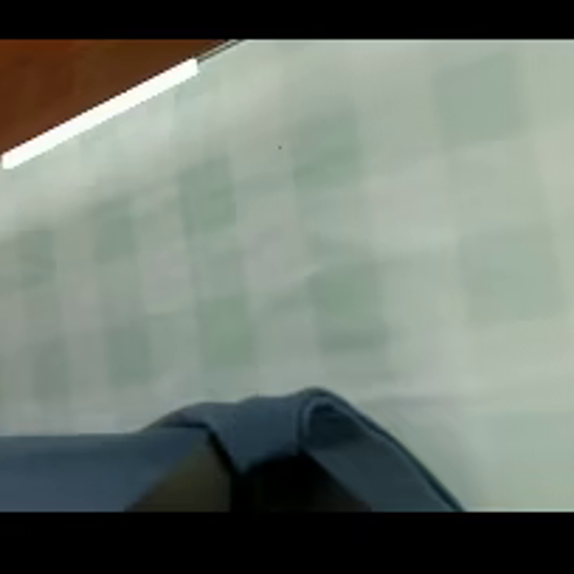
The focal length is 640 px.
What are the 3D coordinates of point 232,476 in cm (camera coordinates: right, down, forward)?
(-1.4, 4.7, 15.9)

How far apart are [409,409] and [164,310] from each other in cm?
15.9

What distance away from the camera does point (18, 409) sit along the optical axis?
0.446 m

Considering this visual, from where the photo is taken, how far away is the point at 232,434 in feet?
0.583

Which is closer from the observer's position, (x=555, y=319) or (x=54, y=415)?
(x=555, y=319)

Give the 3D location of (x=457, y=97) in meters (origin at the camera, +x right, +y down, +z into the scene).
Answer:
(0.078, -0.087, 0.306)

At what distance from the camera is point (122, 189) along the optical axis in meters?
0.404

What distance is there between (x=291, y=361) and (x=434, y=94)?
0.489ft

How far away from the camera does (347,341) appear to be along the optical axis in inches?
12.87

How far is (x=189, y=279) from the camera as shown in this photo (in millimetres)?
376

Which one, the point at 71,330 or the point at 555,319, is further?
the point at 71,330

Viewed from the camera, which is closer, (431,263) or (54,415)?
(431,263)

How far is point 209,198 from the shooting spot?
1.217 feet

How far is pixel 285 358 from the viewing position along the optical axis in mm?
344

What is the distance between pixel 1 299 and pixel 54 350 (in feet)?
0.224

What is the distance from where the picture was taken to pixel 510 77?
295mm

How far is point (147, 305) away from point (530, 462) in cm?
22.8

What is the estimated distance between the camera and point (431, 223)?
0.309m

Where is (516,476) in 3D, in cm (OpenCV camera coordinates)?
(9.9, 8.2, 28.5)

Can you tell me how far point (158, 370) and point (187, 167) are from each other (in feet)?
0.402

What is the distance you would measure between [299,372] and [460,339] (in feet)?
0.279
